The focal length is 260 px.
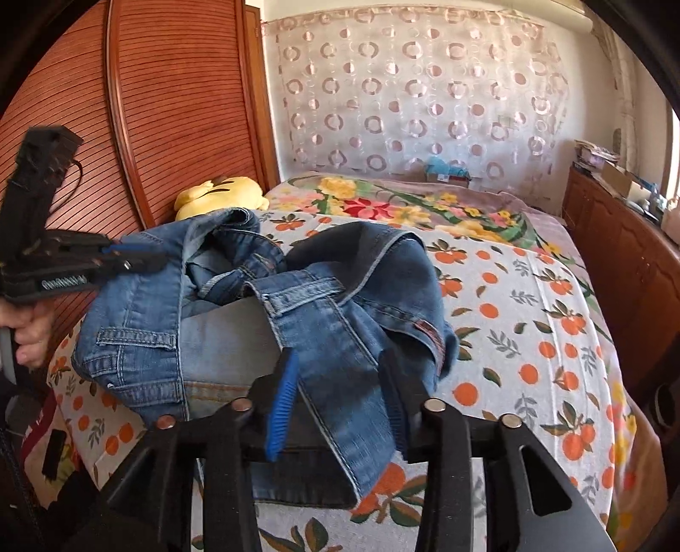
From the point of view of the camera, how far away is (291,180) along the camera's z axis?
150.9 cm

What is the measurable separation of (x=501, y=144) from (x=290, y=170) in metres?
1.756

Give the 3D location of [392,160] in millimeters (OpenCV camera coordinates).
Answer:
(412, -987, 1806)

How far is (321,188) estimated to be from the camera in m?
1.375

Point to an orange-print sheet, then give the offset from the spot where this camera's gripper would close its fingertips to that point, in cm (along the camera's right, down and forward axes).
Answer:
(531, 322), offset (28.3, 1.1, 18.0)

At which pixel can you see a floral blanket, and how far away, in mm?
[383,204], 1202 mm

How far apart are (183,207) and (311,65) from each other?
1551 millimetres

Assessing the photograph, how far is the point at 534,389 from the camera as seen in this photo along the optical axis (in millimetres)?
234

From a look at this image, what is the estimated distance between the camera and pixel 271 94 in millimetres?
1707

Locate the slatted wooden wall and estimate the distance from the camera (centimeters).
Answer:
[170, 106], 76.6 centimeters

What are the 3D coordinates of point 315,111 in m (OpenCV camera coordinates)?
(-0.186, -1.417, 1.727)

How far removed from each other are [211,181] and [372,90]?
1302mm

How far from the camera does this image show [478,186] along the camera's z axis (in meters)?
1.635

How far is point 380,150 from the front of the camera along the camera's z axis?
5.864ft

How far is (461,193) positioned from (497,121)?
73.2 centimetres

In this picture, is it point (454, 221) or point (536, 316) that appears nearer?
point (536, 316)

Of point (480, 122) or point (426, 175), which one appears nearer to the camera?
point (480, 122)

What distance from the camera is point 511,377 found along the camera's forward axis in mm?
251

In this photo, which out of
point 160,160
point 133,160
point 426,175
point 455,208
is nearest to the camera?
point 133,160

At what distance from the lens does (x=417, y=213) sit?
44.39 inches
